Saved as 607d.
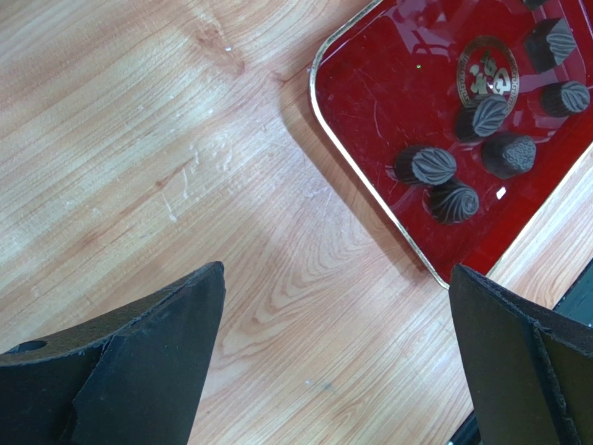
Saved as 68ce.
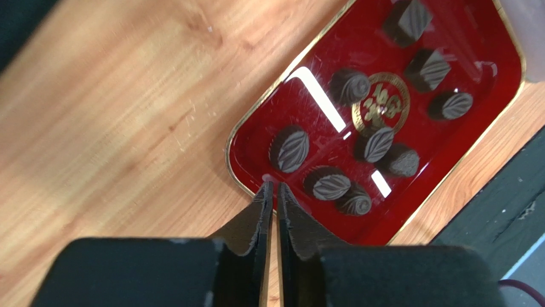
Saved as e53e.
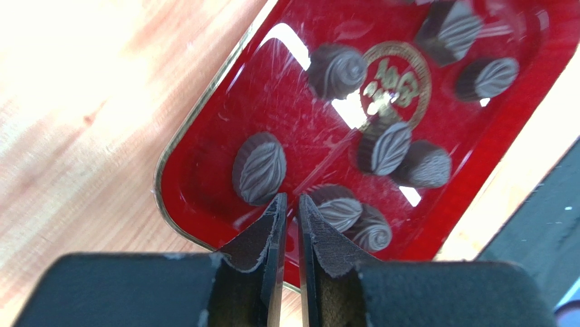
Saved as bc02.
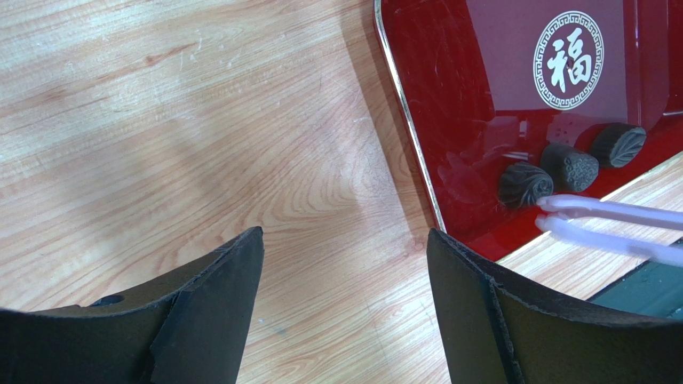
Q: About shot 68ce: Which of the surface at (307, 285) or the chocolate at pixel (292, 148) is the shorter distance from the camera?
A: surface at (307, 285)
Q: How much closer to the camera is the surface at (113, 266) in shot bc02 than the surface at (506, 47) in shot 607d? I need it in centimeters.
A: 9.8
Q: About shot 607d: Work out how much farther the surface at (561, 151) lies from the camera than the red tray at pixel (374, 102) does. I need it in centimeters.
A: 4.9
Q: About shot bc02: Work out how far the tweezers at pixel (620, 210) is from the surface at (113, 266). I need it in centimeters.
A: 32.1
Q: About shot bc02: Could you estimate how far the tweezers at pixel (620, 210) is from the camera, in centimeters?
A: 25.2
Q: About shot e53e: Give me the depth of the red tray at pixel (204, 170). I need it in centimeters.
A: 14.6
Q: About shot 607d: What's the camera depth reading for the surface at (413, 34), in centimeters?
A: 22.3
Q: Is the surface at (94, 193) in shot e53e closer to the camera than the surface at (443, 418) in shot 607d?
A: yes
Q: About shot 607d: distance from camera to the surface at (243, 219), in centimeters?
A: 20.2
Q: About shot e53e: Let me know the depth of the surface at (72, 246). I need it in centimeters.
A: 13.7
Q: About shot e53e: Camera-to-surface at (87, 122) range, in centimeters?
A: 12.8
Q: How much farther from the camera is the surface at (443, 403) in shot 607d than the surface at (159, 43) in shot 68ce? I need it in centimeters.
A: 8.9
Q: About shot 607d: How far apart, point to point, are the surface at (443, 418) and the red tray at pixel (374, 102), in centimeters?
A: 21.4
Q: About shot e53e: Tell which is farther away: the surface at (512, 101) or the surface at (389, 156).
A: surface at (512, 101)
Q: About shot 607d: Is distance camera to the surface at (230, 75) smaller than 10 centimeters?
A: no
